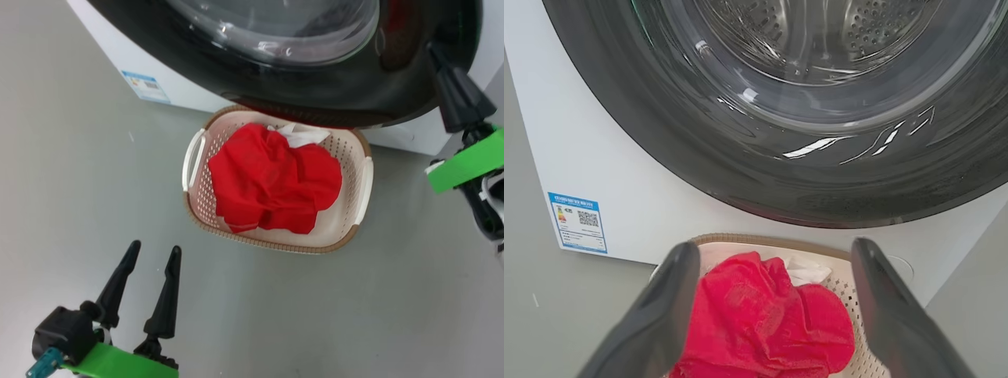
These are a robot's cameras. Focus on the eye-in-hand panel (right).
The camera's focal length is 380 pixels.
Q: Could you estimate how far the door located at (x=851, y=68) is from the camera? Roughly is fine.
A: 16 inches
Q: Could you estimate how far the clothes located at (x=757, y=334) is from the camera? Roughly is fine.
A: 17 inches
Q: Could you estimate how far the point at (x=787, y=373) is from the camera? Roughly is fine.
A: 17 inches
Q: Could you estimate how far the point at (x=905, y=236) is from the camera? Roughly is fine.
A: 20 inches
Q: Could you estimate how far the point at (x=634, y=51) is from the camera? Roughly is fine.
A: 15 inches
